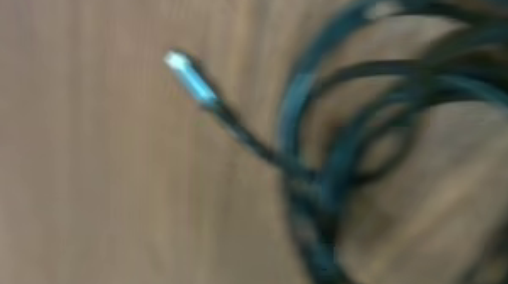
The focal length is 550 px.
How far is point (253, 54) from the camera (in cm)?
23.3
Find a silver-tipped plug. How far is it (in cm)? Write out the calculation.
Pixel: (180, 63)
Endpoints: (170, 50), (212, 106)
Span in the image = sqrt((212 - 170)**2 + (106 - 50)**2) = 70 px
True span ~ 3.4 cm
Depth = focal length * true span / span in the image = 550 * 3.4 / 70 = 26.7 cm
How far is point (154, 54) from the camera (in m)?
0.275
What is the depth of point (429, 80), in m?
0.180
